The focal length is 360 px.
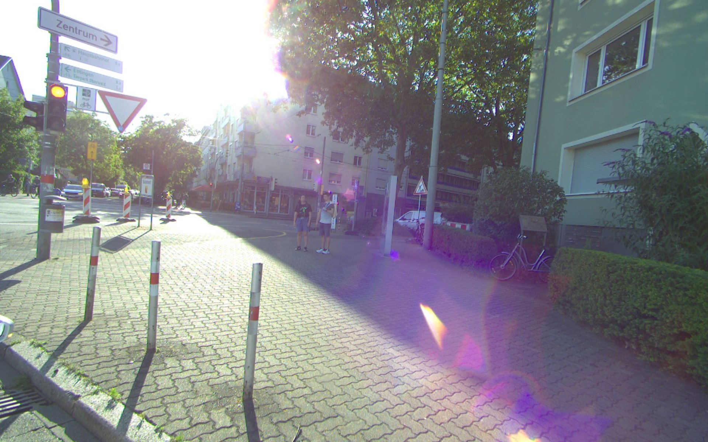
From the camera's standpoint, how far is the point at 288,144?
44850 mm

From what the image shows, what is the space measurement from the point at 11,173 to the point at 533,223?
43.8 metres

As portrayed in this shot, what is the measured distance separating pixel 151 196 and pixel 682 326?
1374 centimetres

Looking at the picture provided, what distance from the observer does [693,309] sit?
11.4 ft

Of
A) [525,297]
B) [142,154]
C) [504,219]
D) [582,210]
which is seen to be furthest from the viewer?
[142,154]

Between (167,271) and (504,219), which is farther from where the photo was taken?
(504,219)

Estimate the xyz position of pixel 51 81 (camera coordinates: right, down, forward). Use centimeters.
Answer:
(-551, -260, 658)

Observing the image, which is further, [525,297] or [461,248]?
[461,248]

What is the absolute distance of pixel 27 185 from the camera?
33.0 metres

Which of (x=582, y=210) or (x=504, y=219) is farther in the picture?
(x=582, y=210)

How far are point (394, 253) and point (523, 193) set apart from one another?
4341 millimetres

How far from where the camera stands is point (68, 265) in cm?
653

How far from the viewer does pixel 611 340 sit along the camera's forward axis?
4.73 m

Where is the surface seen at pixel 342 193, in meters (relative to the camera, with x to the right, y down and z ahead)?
(-1.73, -4.90, 48.97)

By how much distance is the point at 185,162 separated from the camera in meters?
40.7

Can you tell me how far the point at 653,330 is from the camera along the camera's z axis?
3.88 metres

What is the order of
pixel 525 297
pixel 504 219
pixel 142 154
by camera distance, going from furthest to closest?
pixel 142 154 > pixel 504 219 > pixel 525 297

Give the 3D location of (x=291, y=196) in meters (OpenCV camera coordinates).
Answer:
(-7.94, -4.17, 45.40)

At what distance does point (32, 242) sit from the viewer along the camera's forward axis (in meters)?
8.39

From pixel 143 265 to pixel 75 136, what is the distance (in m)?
81.6

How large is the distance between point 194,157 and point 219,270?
38.2m

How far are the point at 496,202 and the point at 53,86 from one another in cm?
1016

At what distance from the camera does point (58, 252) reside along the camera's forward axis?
764 centimetres
